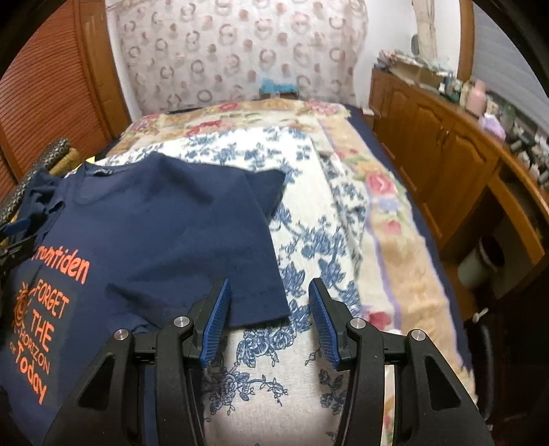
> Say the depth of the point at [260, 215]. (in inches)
6.5 inches
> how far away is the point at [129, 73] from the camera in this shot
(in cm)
133.5 centimeters
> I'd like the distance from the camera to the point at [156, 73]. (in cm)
141.0 centimeters
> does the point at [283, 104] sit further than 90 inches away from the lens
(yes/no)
no
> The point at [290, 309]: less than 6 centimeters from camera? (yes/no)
no
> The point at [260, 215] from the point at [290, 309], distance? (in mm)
75 millimeters
